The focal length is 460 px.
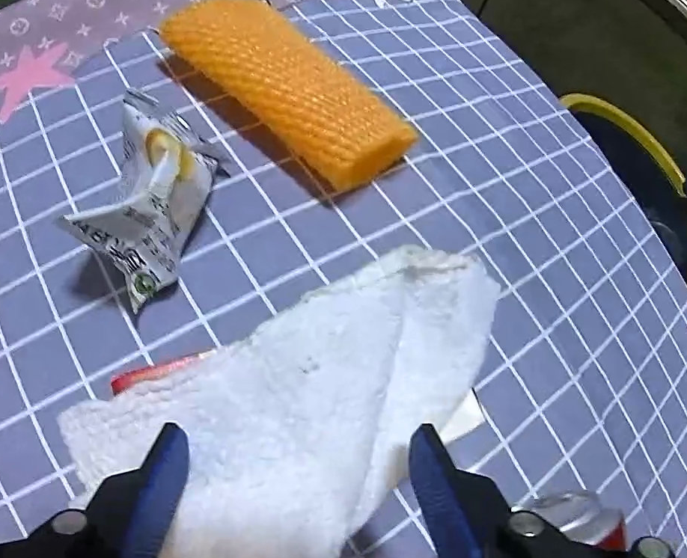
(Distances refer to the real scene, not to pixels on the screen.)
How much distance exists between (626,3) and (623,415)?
2.035 feet

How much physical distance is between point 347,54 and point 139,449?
0.836 ft

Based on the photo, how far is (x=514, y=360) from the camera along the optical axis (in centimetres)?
20.2

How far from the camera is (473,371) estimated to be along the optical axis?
14.8 centimetres

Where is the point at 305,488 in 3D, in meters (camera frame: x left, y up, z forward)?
(0.009, -0.054, 0.110)

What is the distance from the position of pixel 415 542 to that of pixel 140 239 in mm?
155

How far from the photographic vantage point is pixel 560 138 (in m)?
0.290

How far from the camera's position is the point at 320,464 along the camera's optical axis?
0.371 ft

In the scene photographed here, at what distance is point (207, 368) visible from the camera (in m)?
0.119

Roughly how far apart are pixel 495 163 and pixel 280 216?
136mm

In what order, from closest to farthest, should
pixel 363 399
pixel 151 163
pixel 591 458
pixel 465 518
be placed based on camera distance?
pixel 465 518 < pixel 363 399 < pixel 151 163 < pixel 591 458

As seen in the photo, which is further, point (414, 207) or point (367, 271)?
point (414, 207)

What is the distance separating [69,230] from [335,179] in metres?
0.112

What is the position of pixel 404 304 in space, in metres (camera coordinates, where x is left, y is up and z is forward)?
(-0.019, -0.008, 0.143)

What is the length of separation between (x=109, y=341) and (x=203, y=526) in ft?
0.297

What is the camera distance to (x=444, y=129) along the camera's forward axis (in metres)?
0.258

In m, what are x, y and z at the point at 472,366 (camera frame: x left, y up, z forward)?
(-0.044, -0.029, 0.149)

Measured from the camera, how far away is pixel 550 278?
22.9 cm

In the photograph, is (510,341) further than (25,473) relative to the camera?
Yes

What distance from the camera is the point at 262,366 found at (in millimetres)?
121

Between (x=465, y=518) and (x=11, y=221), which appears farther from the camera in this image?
(x=11, y=221)

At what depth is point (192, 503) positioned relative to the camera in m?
0.104

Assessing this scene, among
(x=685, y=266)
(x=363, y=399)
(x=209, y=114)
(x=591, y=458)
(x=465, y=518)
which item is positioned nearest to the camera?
(x=465, y=518)
